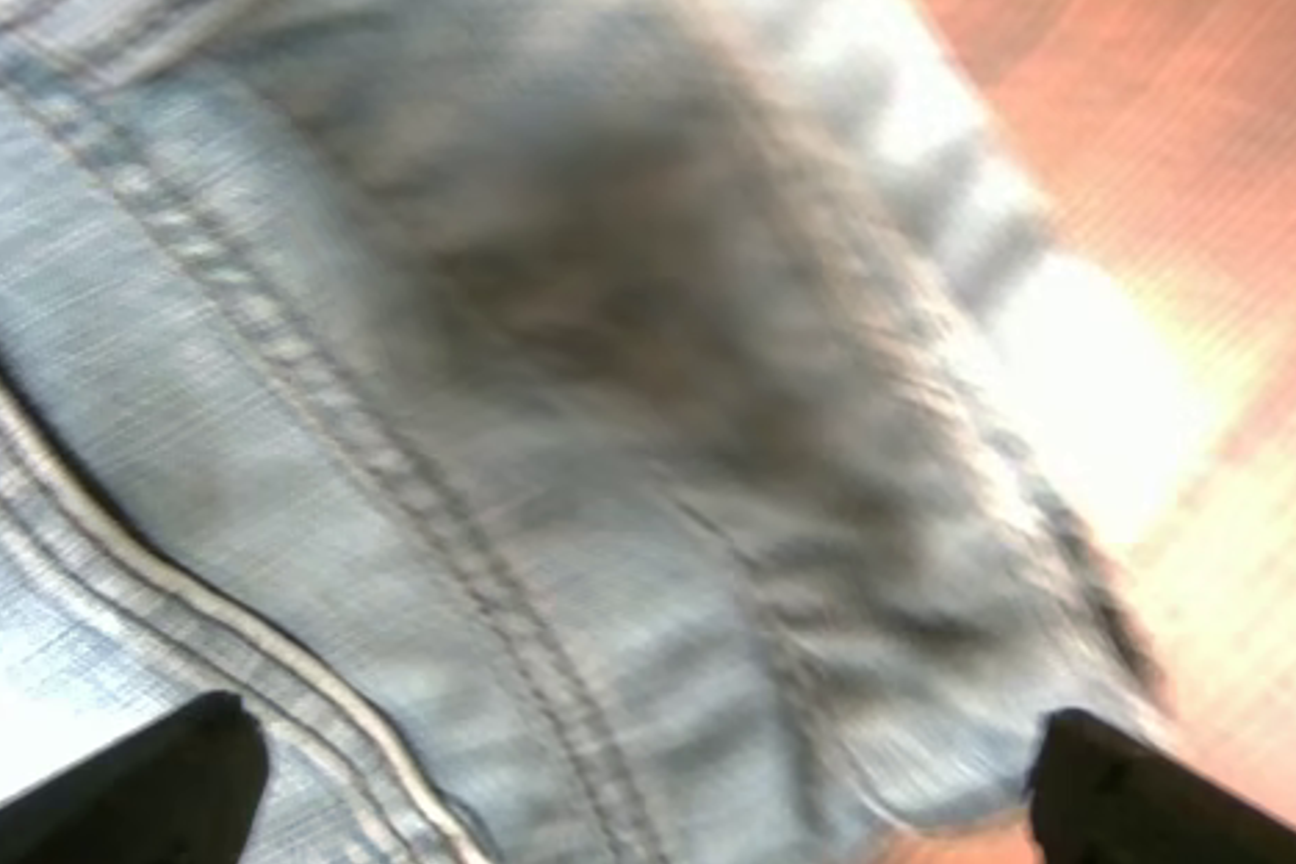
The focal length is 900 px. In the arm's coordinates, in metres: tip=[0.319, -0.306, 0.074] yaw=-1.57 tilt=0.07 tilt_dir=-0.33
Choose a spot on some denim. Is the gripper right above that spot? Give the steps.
Denim: pixel (389, 281)
Where the gripper would land: (635, 445)
Error right in the picture ≈ -0.042 m
Error up in the picture ≈ 0.032 m
Picture right, in the arm's axes = (cos(yaw), sin(yaw)) = (cos(-1.57), sin(-1.57)) = (0.001, -1.000)
Picture up, in the arm's axes = (-sin(yaw), cos(yaw)) = (1.000, 0.001)
Move = error right · picture right + error up · picture up = -0.042 · (0.001, -1.000) + 0.032 · (1.000, 0.001) = (0.032, 0.042) m
Goal = tip + move = (0.319, -0.306) + (0.032, 0.042) = (0.351, -0.264) m
Distance to move = √(0.032² + 0.042²) = 0.053 m
Lined up (within 0.02 m)? 0.053 ≥ 0.02, so no
